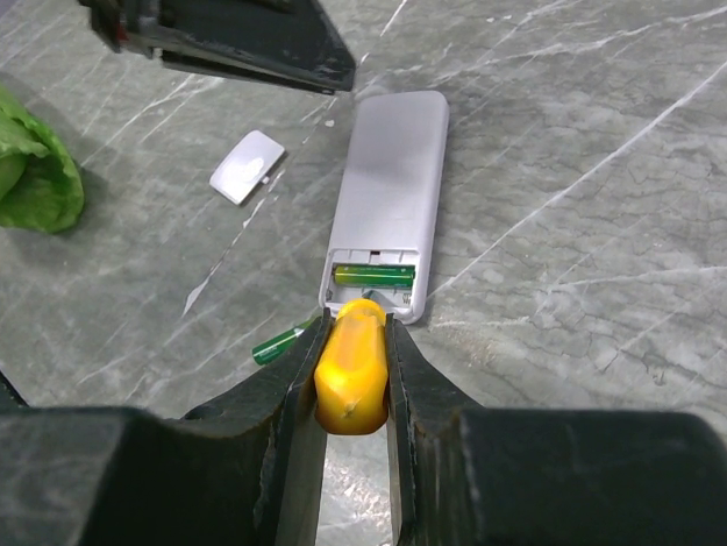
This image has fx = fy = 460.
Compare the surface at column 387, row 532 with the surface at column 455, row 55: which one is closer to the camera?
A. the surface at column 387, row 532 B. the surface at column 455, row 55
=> A
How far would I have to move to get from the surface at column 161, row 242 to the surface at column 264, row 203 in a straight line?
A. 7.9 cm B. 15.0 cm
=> A
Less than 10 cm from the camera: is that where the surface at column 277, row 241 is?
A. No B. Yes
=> A
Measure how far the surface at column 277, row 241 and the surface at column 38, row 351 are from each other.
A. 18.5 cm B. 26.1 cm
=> A
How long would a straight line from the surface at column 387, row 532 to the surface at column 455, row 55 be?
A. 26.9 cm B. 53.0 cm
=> A
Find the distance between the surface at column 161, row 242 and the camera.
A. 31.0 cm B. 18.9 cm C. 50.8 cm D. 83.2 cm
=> A
